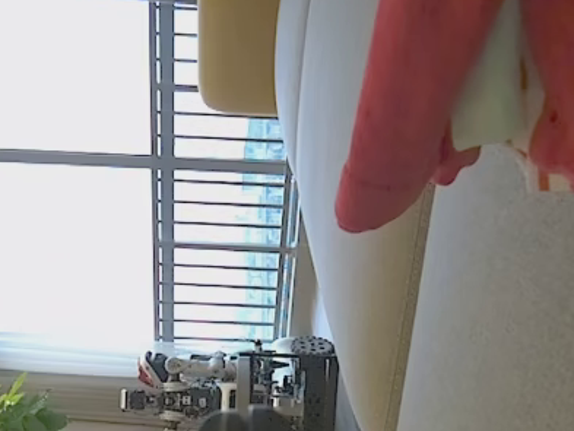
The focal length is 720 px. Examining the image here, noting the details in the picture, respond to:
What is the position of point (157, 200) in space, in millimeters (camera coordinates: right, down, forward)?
(-694, -76, 3874)

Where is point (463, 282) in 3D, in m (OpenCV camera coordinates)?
(0.085, 0.033, 0.353)

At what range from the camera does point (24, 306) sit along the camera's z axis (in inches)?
157.53

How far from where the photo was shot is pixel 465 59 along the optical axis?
7.85 inches

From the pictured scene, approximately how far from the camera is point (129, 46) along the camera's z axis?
362.1cm

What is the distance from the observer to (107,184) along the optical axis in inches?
150.70

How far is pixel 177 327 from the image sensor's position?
409.4 cm

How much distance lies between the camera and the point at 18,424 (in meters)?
3.235

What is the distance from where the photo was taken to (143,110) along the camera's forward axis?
3724 mm

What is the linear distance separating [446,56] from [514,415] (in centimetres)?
15.5

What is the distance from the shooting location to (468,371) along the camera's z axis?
1.124 feet

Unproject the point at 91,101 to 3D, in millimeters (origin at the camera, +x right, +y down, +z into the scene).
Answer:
(-987, -571, 3680)

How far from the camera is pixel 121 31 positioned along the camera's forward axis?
11.794ft
